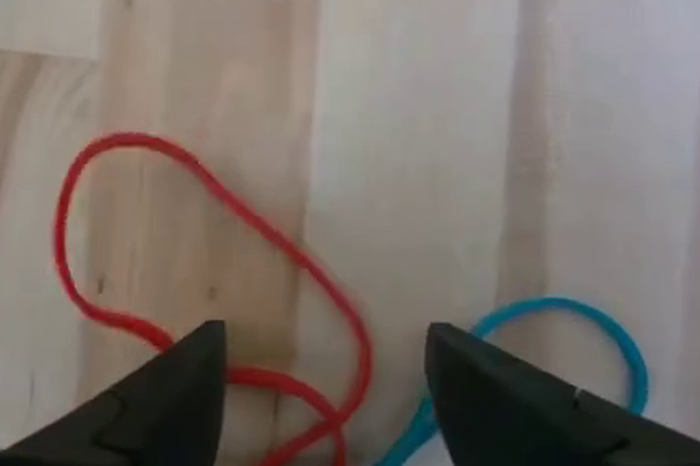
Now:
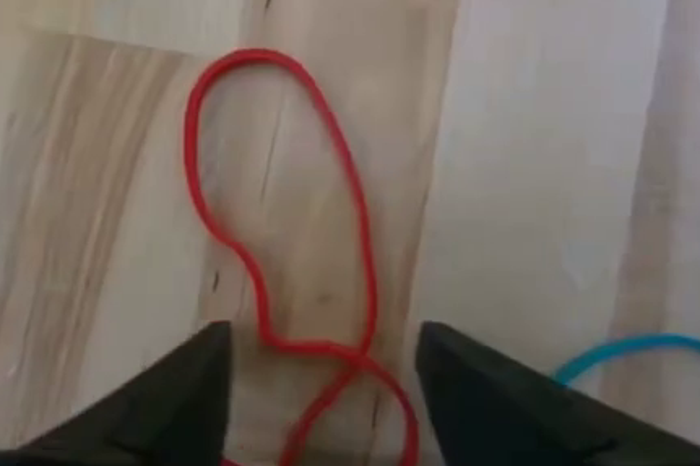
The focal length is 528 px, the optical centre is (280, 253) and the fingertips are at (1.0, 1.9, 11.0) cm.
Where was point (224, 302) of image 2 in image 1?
[113, 304]
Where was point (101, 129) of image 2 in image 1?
out of view
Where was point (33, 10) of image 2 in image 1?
out of view
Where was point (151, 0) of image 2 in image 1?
[5, 2]
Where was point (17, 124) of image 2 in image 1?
out of view
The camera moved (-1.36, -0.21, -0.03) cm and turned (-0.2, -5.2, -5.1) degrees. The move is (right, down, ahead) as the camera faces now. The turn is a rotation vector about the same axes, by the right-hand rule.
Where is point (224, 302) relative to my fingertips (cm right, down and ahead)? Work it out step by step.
Match in image 1: (113, 304)
Lens distortion: small
With the camera's turn undone = (113, 304) rotated by (0.2, 5.2, 5.1) degrees = (161, 288)
Parallax in x = 161 - 224 = -63 px
Pixels from centre = 161 - 280 = -119 px
Depth = (focal length × move right - pixels from centre × move ahead) / parallax = (528 × (-1.36) - (-119) × (-0.03)) / (-63) = (-718.08 - 3.57) / (-63) = -721.65 / (-63) = 11.5 cm
Right of the camera = (x - centre x) × depth / focal length = (224 - 280) × 11.5 / 528 = -1.2 cm
Down from the camera = (y - centre y) × depth / focal length = (302 - 253) × 11.5 / 528 = 1.1 cm
From the fingertips = (right, down, depth) - fingertips = (-1.2, 1.1, 11.5) - (1.0, 1.9, 11.0) = (-2.2, -0.8, 0.5) cm
Between the fingers? maybe
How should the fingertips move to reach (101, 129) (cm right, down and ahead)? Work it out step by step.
Match in image 1: out of view, so can't triangulate
Depth ≈ 10.6 cm
Right of the camera = (x - centre x) × depth / focal length = (101 - 280) × 10.6 / 528 = -3.6 cm
Down from the camera = (y - centre y) × depth / focal length = (129 - 253) × 10.6 / 528 = -2.5 cm
From the fingertips = (right, down, depth) - fingertips = (-3.6, -2.5, 10.6) - (1.0, 1.9, 11.0) = (-4.6, -4.4, -0.4) cm
Between the fingers? no
